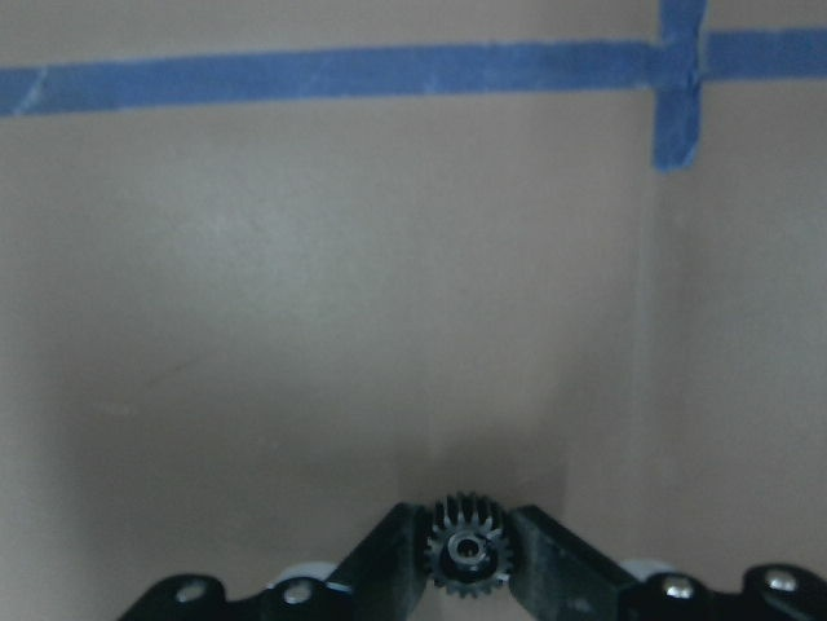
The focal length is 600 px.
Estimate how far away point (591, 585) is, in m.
0.107
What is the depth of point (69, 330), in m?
0.142
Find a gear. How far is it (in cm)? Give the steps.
Position in the image: (469, 555)
Endpoints: (427, 545), (508, 545)
Apparent size = 508 − 427 = 81 px
True size ≈ 1.8 cm
Distance from the camera = focal length × true size ÷ apparent size = 600 × 1.8 ÷ 81 = 13.3 cm
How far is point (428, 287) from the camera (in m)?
0.137
